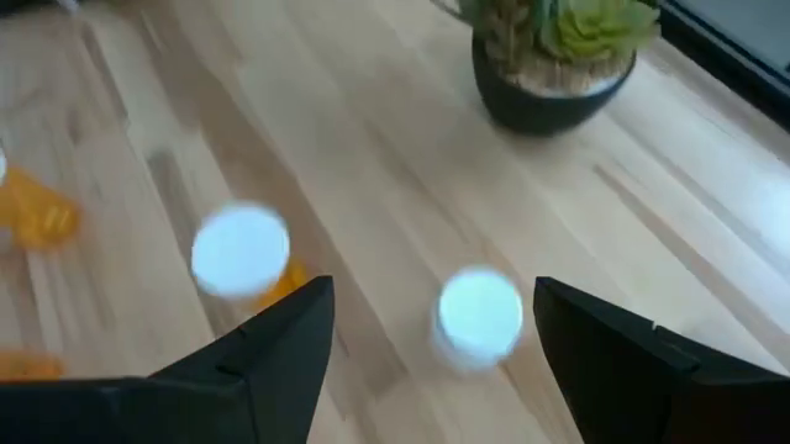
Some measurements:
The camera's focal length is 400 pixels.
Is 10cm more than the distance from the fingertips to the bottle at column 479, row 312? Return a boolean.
true
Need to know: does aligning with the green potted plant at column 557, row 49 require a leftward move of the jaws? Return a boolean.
false
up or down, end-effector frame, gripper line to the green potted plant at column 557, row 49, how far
up 6.8cm
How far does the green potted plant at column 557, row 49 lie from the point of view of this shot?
23.4cm
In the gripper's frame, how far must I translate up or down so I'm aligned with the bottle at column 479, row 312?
down 3.9cm
